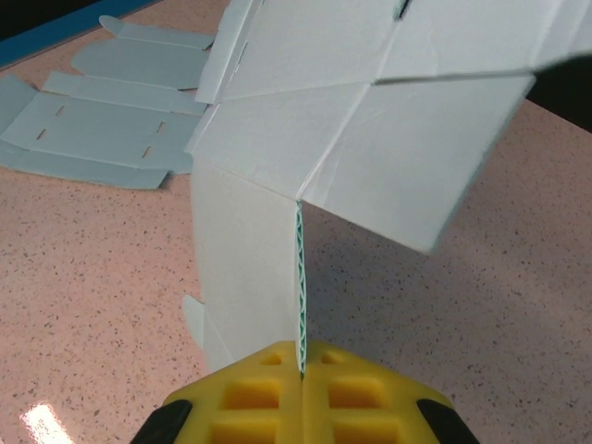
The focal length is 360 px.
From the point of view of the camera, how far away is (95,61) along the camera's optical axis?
536mm

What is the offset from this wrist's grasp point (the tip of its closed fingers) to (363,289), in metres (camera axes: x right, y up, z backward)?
(0.065, -0.030, -0.272)

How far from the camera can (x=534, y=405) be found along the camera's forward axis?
0.313 m

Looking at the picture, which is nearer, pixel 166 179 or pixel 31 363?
pixel 31 363

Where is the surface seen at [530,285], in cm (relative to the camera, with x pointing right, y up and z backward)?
(24.0, -6.1, -37.0)

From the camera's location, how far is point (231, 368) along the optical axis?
0.246ft

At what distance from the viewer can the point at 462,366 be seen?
0.328 meters

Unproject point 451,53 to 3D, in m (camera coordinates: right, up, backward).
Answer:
(0.034, 0.038, -0.079)

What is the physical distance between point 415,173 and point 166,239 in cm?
35.6

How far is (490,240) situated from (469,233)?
0.92 inches

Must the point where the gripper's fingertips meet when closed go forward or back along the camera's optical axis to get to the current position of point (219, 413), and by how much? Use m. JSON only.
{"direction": "back", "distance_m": 0.033}

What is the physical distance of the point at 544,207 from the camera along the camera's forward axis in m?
0.420

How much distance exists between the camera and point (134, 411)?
0.304m

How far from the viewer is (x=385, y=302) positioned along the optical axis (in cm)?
35.8

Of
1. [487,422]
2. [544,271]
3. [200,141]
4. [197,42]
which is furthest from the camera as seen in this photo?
[197,42]

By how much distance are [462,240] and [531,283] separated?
8.0 cm

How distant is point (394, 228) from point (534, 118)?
543 millimetres

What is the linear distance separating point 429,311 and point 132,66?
1.719ft

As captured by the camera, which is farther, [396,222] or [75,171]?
[75,171]

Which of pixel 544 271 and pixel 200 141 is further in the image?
pixel 544 271

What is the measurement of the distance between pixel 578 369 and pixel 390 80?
0.372 metres

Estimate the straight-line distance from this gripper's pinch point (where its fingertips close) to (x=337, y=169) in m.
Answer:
0.050

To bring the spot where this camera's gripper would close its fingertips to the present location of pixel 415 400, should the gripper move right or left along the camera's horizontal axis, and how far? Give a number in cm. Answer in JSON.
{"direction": "right", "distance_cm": 1.9}

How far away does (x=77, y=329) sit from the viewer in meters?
0.338

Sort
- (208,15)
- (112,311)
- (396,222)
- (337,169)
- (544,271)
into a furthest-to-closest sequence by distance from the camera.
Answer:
(208,15) > (544,271) > (112,311) > (337,169) > (396,222)

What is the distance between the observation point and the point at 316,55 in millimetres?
135

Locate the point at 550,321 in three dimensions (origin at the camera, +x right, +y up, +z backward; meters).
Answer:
(0.248, -0.094, -0.351)
